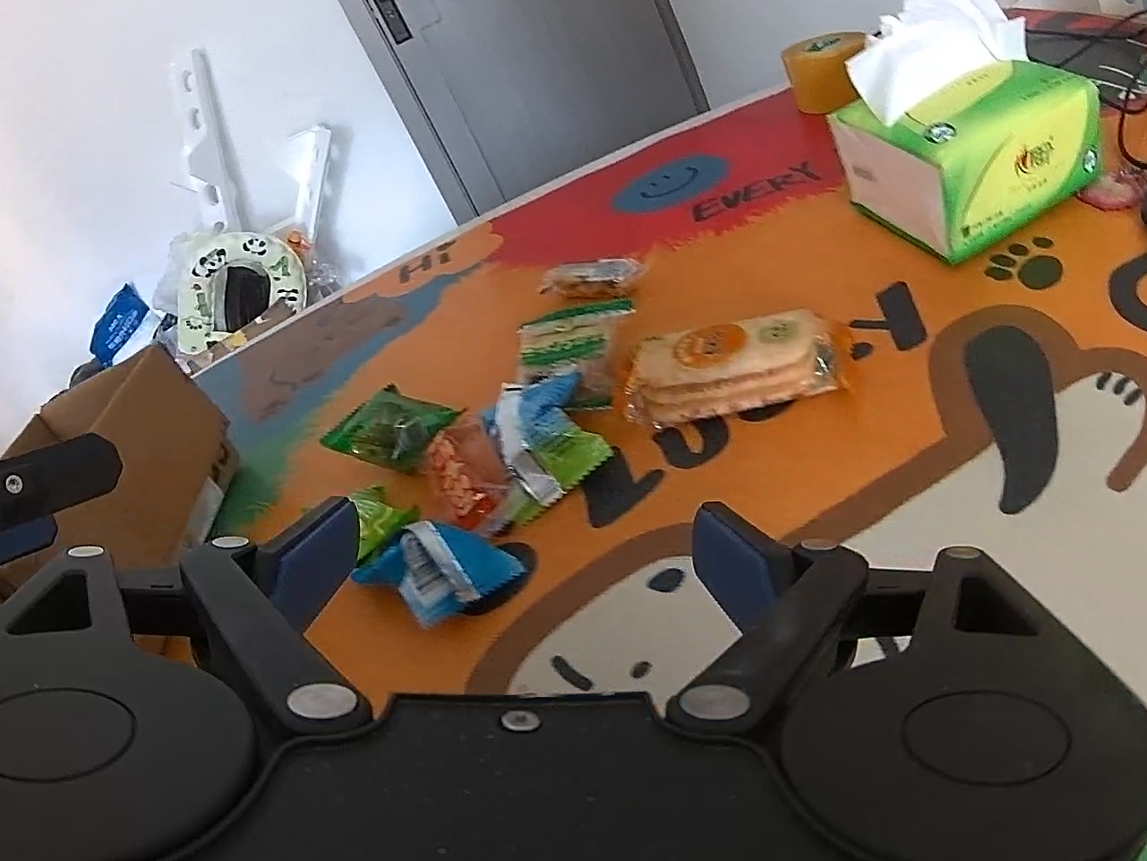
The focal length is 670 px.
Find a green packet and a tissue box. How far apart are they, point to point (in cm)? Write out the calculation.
Green packet: pixel (389, 431), depth: about 31.3 cm
Tissue box: pixel (1005, 140), depth: about 23.2 cm
Offset across the image: about 31.0 cm
Depth offset = 31.3 - 23.2 = 8.1 cm
Straight-line distance = sqrt(offset across the image^2 + depth offset^2) = sqrt(31.0^2 + 8.1^2) = 32.0 cm
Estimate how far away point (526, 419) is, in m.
0.267
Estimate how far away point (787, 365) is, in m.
0.239
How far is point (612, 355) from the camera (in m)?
0.307
